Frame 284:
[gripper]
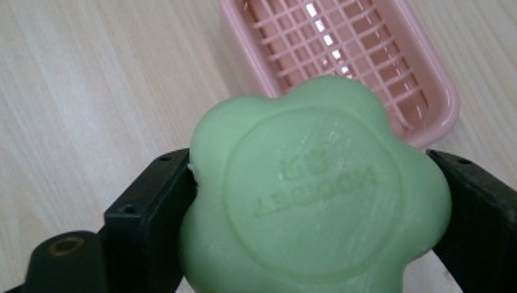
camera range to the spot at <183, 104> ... 19.7 centimeters
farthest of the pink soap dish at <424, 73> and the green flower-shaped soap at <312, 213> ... the pink soap dish
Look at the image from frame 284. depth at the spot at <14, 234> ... 18.8 centimeters
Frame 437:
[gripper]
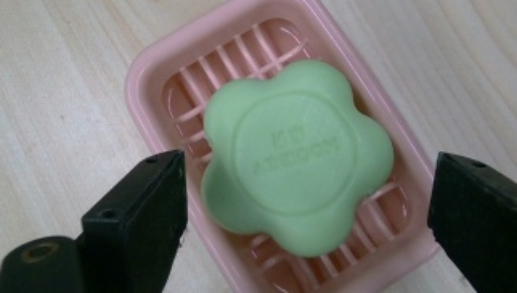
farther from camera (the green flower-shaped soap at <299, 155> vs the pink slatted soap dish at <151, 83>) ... the pink slatted soap dish
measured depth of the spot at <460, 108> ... 15.9 centimeters
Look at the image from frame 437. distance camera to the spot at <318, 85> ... 11.1 centimeters
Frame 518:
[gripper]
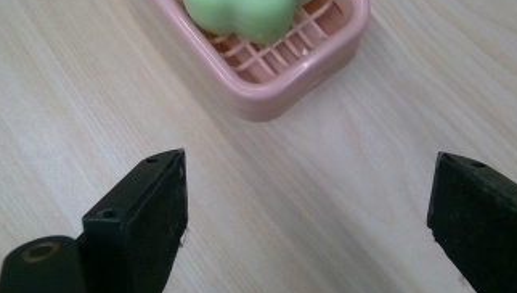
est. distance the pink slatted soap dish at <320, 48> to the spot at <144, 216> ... 12.1 centimeters
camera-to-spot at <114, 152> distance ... 18.9 centimeters
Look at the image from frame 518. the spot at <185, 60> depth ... 19.8 centimeters
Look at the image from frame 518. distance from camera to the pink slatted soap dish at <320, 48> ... 16.3 centimeters
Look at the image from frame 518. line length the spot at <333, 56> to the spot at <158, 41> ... 10.0 centimeters
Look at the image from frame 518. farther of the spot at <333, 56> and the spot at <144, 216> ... the spot at <333, 56>
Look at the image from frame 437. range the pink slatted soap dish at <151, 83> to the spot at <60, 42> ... 7.1 centimeters
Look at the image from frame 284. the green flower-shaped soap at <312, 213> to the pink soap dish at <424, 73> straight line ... 13.6 centimeters
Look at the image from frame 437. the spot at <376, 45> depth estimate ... 16.4 centimeters
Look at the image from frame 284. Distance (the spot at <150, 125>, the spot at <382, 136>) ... 15.0 centimeters
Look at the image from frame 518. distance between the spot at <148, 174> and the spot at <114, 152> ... 11.9 centimeters
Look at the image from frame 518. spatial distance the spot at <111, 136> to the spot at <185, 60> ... 5.8 centimeters
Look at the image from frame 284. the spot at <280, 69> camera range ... 18.1 centimeters
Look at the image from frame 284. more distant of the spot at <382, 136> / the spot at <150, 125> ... the spot at <150, 125>
